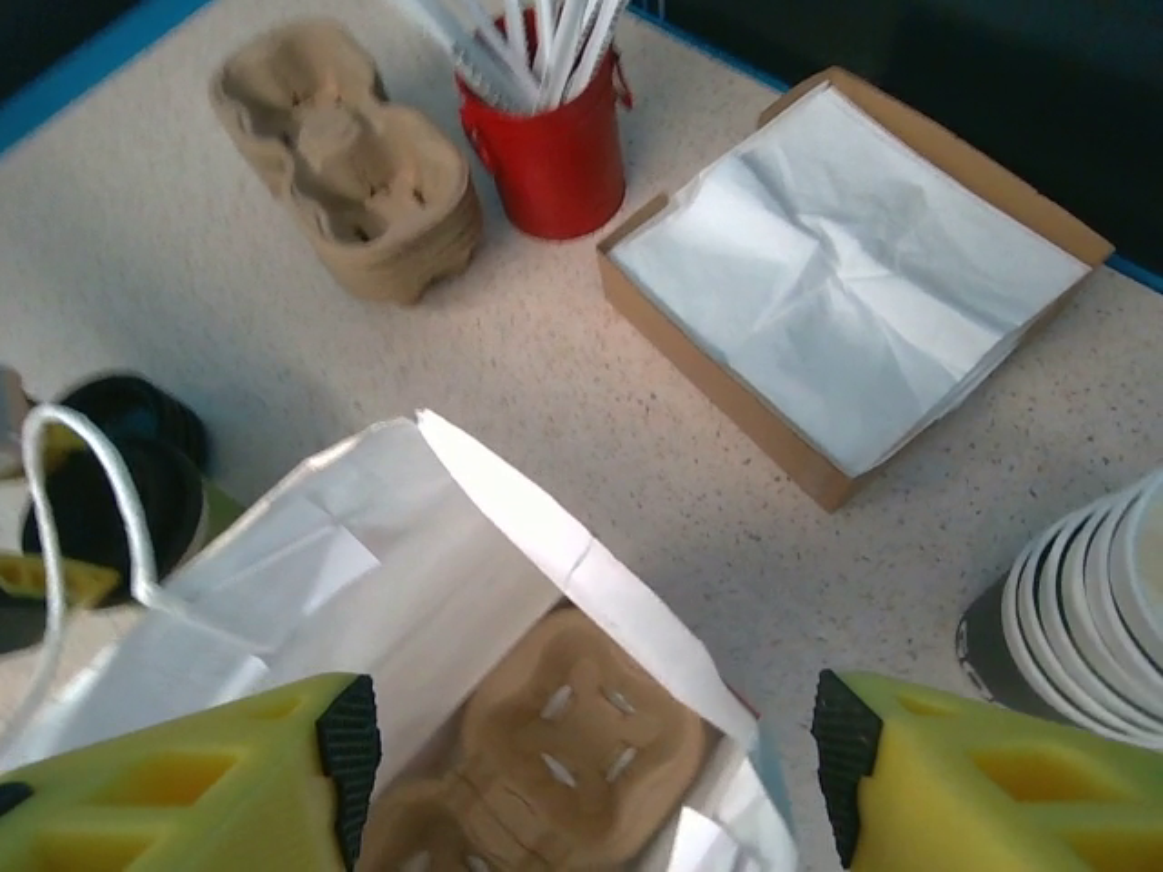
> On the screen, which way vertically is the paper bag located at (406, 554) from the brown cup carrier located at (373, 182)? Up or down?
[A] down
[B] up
A
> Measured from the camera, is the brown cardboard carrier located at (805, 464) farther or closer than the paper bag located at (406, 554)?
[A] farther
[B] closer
A
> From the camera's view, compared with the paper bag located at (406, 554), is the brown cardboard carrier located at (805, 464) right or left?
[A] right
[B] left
A
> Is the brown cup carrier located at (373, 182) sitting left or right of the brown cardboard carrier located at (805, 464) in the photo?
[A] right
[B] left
B
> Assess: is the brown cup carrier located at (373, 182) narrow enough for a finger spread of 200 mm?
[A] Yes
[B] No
A
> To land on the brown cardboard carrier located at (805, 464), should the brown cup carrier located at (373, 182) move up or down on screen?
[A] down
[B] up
A
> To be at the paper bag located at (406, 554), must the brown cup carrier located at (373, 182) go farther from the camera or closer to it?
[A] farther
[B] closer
B
